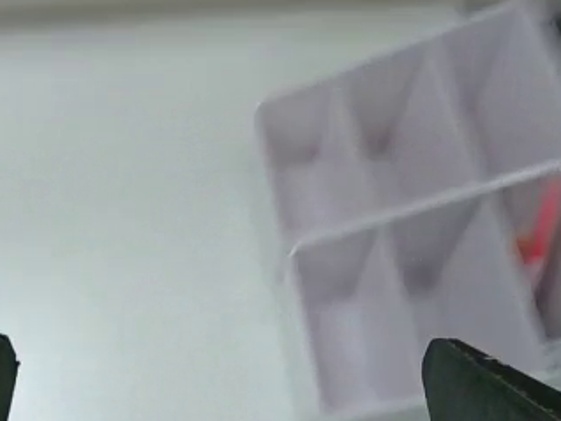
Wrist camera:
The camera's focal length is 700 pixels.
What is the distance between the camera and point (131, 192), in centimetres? About 44.9 cm.
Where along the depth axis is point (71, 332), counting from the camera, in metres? About 0.407 m.
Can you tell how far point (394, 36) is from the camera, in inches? About 20.6 in.
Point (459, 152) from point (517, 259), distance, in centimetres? About 7.0 cm.
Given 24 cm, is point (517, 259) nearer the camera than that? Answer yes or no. No.
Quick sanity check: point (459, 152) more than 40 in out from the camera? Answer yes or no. No.
